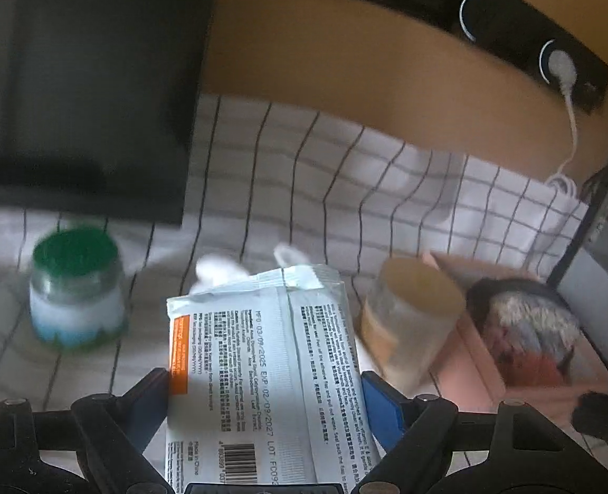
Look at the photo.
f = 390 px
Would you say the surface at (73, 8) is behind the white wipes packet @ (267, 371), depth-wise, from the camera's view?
Yes

